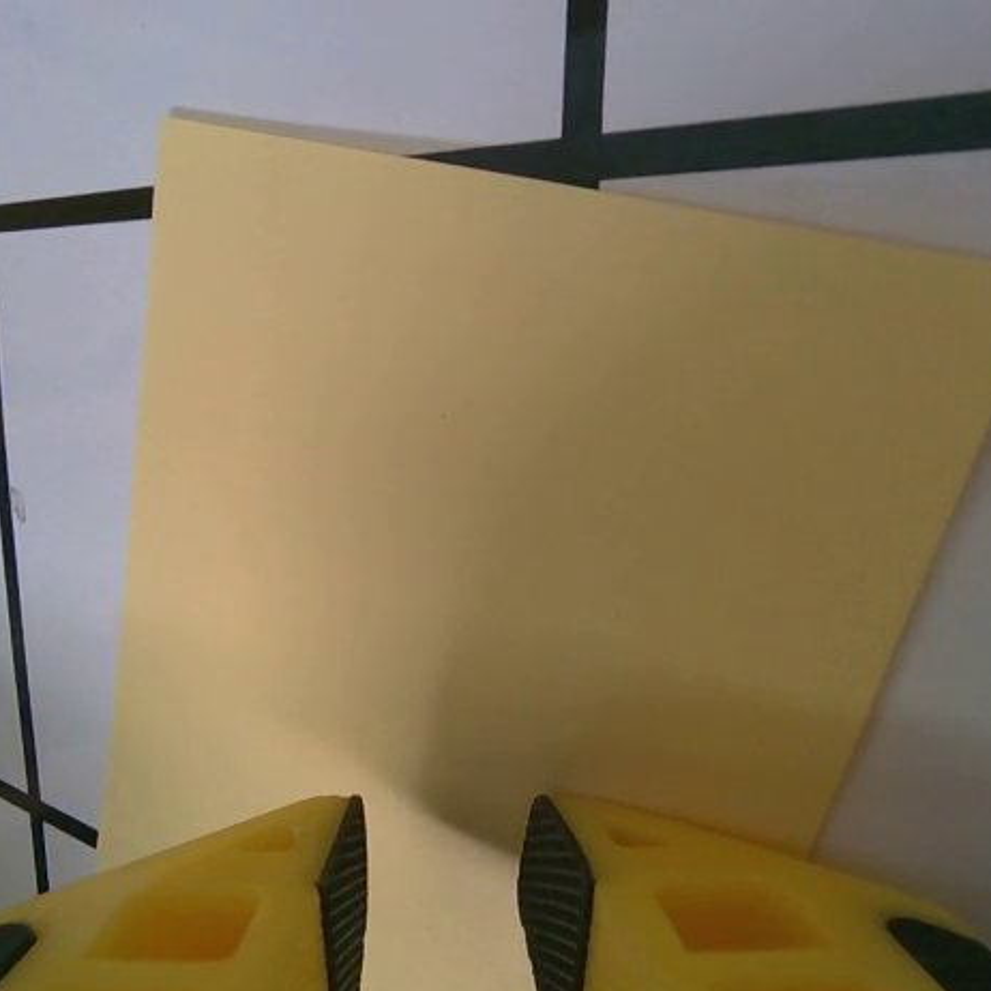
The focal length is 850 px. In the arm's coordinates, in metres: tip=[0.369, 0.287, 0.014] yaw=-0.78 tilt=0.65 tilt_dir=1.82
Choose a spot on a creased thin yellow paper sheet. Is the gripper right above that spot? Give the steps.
Creased thin yellow paper sheet: at (537, 483)
Where the gripper would land: (478, 819)
Offset right in the picture ≈ 0.008 m
Offset up in the picture ≈ 0.039 m
Picture right, in the arm's axes = (cos(yaw), sin(yaw)) = (cos(-0.78), sin(-0.78)) = (0.711, -0.703)
Picture up, in the arm's axes = (-sin(yaw), cos(yaw)) = (0.703, 0.711)
Move = offset right × picture right + offset up × picture up = 0.008 × (0.711, -0.703) + 0.039 × (0.703, 0.711) = (0.033, 0.022) m
New position = tip + move = (0.369, 0.287) + (0.033, 0.022) = (0.402, 0.309) m
Length of the move = √(0.033² + 0.022²) = 0.040 m
Lined up (within 0.02 m)? 0.040 ≥ 0.02, so no
